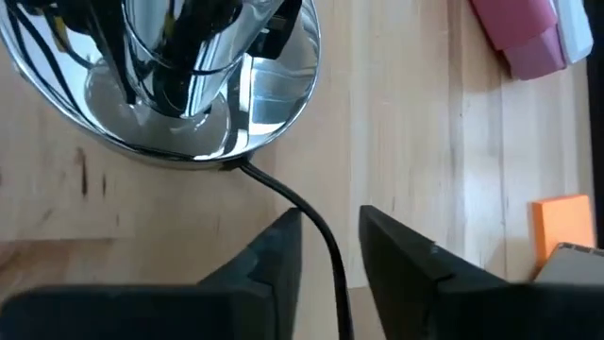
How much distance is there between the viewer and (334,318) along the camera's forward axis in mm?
132

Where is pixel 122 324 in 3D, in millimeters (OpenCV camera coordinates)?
(-21, 18, 37)

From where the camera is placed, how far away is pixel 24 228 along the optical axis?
8.6 cm

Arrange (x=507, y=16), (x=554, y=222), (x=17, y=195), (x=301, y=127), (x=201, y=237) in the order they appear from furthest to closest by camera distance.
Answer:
(x=554, y=222) > (x=507, y=16) > (x=301, y=127) > (x=201, y=237) > (x=17, y=195)

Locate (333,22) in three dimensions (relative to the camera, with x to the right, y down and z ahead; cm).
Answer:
(1.6, -7.2, 15.0)

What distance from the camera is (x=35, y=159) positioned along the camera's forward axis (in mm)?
88

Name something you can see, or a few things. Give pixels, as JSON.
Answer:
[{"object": "thin black cord", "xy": [322, 225]}]

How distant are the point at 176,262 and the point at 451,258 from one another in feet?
0.277

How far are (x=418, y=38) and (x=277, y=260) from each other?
0.550 feet

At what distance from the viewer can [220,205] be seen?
0.114 m

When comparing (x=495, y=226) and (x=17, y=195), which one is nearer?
(x=17, y=195)

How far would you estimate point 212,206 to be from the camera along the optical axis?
0.369ft

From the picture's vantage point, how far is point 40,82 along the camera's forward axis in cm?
8.2

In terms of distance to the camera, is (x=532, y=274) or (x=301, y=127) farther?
(x=532, y=274)

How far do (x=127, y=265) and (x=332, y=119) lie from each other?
0.326ft

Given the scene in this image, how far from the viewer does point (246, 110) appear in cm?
10.7

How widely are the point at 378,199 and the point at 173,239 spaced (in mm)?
95

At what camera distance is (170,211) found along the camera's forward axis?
105 mm
